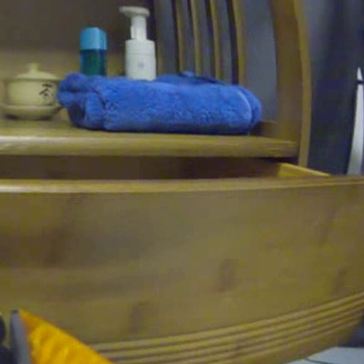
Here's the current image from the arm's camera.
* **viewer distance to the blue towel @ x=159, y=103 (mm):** 338
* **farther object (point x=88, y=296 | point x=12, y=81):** point x=12, y=81
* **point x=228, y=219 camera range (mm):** 188
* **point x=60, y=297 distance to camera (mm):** 159
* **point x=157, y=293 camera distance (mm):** 179
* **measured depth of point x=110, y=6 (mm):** 588
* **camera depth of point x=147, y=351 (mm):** 184
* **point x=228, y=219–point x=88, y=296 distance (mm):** 73
